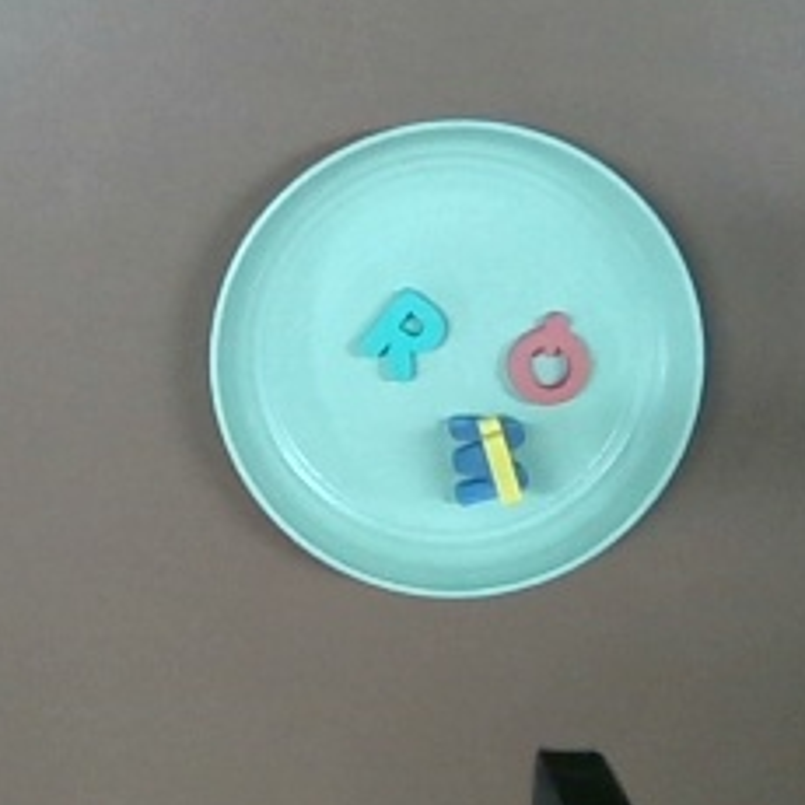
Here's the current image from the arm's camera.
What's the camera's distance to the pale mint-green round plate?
approximately 56.2 cm

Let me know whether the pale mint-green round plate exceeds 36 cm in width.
no

